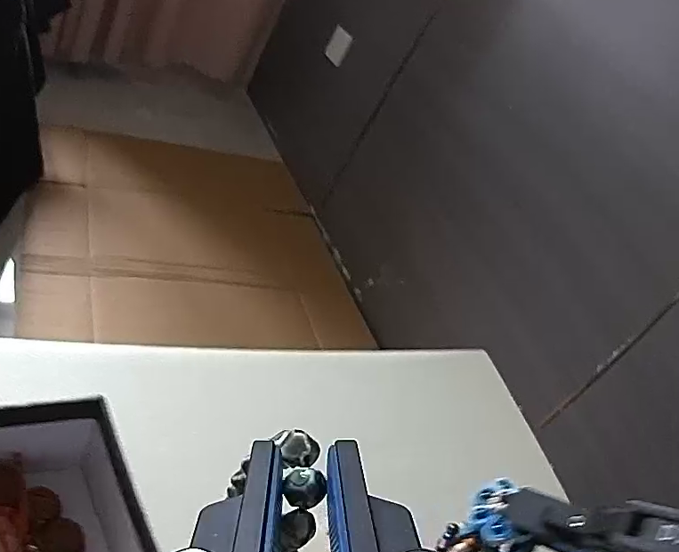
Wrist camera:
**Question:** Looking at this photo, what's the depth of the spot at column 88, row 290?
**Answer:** 86.7 cm.

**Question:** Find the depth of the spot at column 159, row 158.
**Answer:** 125.2 cm.

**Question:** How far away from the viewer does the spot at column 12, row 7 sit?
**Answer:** 59.1 cm.

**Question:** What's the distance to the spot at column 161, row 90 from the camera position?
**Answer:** 150.3 cm.

